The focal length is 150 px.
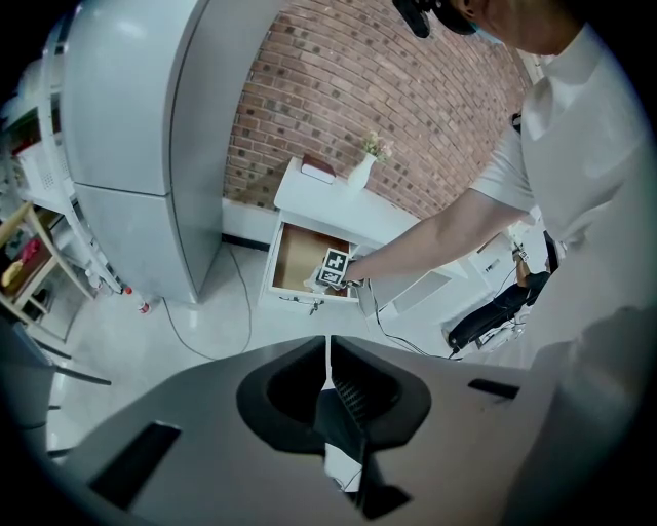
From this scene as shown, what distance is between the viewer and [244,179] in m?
0.946

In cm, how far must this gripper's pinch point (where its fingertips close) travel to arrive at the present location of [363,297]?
143.2

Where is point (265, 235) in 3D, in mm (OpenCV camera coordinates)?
(-578, -222, 1289)

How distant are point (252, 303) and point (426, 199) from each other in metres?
1.748

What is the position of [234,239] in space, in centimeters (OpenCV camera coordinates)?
(-86.4, -18.9, 124.9)

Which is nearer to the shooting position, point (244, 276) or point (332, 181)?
point (332, 181)

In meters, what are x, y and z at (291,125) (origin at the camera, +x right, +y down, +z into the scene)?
(-0.245, -0.821, 0.750)

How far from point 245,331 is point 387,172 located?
4.960 ft

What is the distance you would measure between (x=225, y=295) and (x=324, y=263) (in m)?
0.933

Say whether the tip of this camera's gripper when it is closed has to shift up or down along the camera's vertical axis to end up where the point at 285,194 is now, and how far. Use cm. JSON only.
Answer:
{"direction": "up", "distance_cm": 27.0}

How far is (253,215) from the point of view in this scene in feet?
3.709

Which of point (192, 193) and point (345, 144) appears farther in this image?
point (345, 144)

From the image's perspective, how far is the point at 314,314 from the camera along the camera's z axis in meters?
1.190

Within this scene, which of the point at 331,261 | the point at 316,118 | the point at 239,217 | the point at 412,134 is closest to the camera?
the point at 331,261

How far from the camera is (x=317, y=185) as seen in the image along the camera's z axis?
26.52 inches

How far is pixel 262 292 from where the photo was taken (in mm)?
839

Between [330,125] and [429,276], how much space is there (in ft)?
4.663

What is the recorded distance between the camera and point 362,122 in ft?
2.566

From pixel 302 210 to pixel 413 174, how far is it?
3.716 ft

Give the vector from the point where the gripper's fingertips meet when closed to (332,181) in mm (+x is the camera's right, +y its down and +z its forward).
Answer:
(-4, -468, 643)

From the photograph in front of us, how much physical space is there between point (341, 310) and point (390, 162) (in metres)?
1.273

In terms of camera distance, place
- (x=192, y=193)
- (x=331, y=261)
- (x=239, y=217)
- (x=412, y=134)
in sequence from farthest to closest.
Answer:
(x=239, y=217), (x=412, y=134), (x=192, y=193), (x=331, y=261)

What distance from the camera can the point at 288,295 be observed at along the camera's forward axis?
1.605ft

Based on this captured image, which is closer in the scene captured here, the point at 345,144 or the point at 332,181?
the point at 332,181

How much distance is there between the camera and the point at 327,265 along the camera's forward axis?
42.5cm

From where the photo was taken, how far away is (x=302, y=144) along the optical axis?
845 millimetres

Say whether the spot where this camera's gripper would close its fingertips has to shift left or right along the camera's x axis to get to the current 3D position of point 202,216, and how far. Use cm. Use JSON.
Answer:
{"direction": "left", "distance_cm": 72.1}
